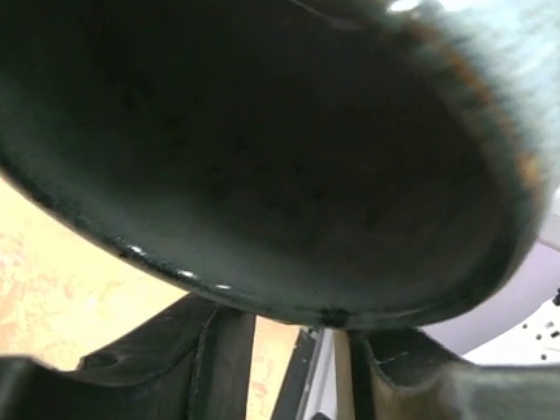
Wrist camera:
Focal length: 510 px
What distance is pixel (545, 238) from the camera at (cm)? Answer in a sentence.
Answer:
Along the camera's viewing axis, pixel (545, 238) is 34.4 centimetres out.
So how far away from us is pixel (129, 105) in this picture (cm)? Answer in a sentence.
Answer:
The range from the camera to pixel (129, 105) is 10.3 centimetres.
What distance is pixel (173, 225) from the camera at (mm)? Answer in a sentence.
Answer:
The distance from the camera to pixel (173, 225) is 105 millimetres.
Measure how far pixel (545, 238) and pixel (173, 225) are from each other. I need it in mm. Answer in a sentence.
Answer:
As the crow flies, pixel (545, 238) to pixel (173, 225) is 317 millimetres.
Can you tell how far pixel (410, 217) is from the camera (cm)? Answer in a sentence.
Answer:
From the lens, pixel (410, 217) is about 9.6 centimetres away.
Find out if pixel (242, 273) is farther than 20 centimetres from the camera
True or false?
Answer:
false
